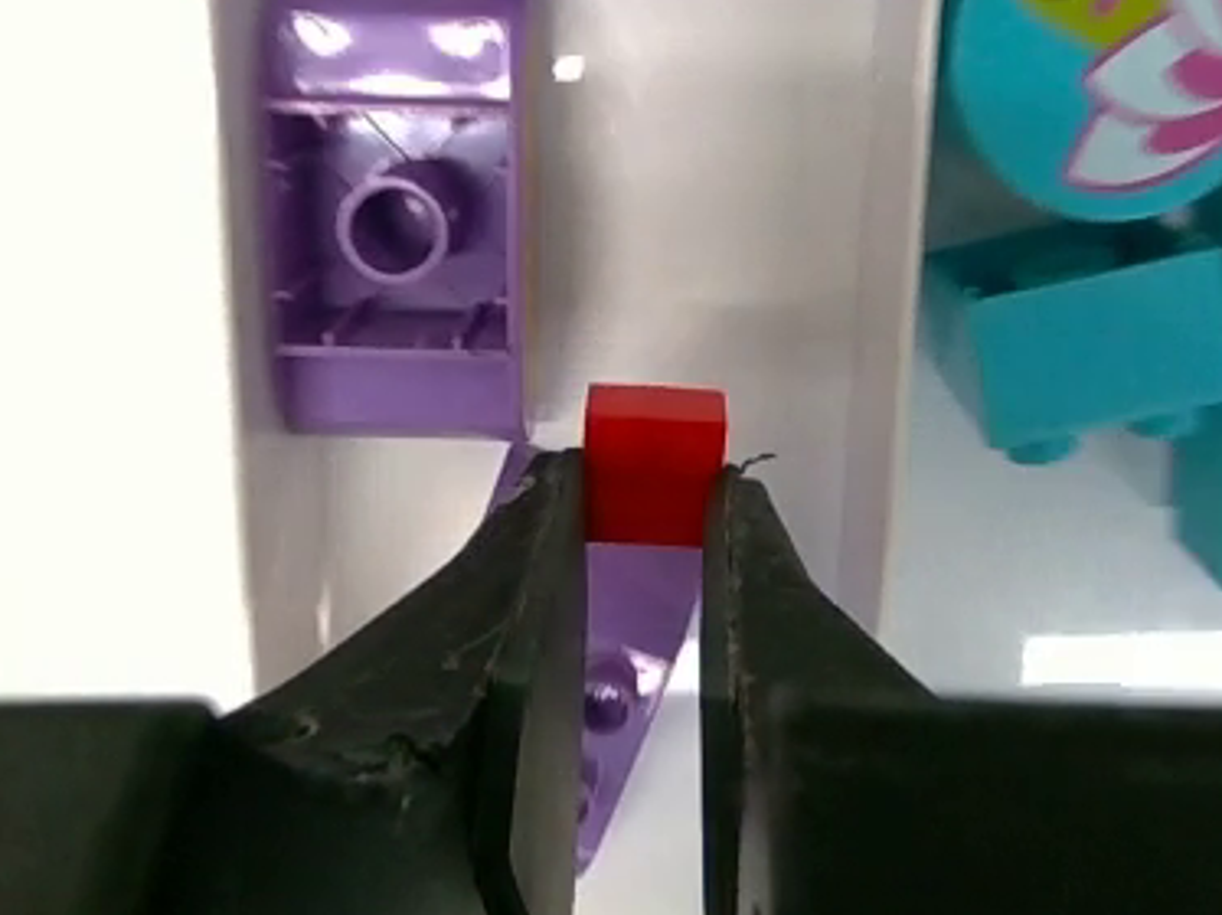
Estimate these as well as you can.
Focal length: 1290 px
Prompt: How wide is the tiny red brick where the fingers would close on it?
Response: 1.5 centimeters

